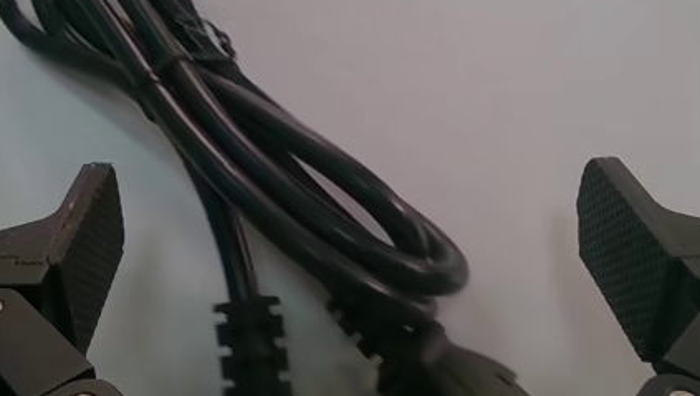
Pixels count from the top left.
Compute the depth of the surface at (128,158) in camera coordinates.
204 millimeters
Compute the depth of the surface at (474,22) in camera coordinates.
215 millimeters
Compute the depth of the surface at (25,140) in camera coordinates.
209 millimeters
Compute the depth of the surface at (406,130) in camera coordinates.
201 millimeters
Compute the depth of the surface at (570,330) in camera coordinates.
176 millimeters
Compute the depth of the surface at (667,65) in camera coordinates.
204 millimeters
